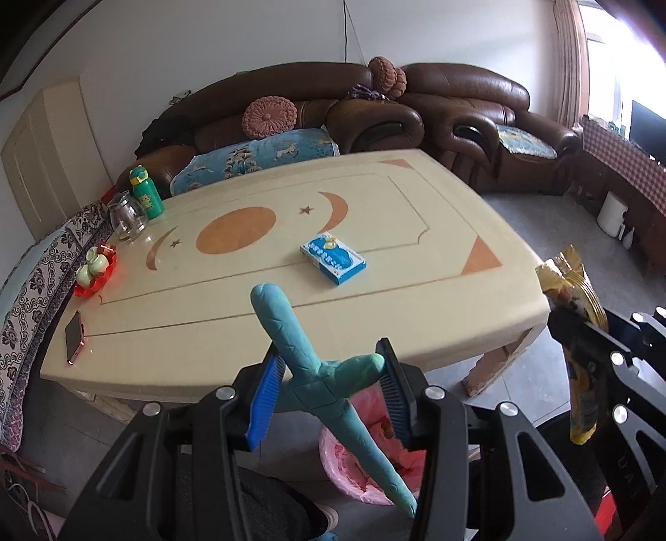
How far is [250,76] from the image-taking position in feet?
4.327

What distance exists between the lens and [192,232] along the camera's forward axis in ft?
2.003

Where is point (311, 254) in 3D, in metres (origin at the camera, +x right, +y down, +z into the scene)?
(-0.034, -0.045, 0.444)

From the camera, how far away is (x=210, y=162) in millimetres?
1220

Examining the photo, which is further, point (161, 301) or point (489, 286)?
point (161, 301)

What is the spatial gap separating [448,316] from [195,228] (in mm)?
642

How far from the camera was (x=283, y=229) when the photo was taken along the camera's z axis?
1.793ft

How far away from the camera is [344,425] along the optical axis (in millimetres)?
102

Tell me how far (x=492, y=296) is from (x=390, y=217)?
0.276 meters

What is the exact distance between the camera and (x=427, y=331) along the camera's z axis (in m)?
0.333

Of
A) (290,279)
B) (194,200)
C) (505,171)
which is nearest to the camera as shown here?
(290,279)

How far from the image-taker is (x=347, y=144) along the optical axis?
3.866ft

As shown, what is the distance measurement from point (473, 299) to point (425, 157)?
0.646 m

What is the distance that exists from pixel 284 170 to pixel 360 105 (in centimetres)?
69.3

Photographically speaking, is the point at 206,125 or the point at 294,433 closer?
the point at 294,433

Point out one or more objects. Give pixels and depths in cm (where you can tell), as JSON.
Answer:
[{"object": "phone", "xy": [75, 336]}, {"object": "cream table", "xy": [250, 291]}, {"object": "pink-lined trash bin", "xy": [354, 467]}, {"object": "glass jar", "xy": [125, 217]}, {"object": "green bottle", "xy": [144, 193], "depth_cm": 67.2}]

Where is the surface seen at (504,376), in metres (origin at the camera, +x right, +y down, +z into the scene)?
(0.581, 0.318, 0.665)

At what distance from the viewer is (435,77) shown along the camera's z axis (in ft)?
4.425
